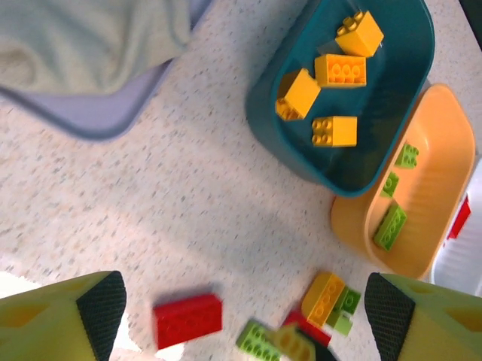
Operator: After a quarter turn to the left, which edge would the yellow brick near column 327, row 287 be closer to, the top or bottom?
[a] top
[b] bottom
Robot: a
Operator: The teal bin near column 397, row 71 should sit in the middle of the final image. Adding canvas is not allowed, only trimming: which side, right or left?
[a] right
[b] left
Robot: b
Operator: If I tell the robot to shift its gripper leftward in the camera frame, will that help it reach the yellow lego near column 358, row 37?
[a] yes
[b] no
Robot: b
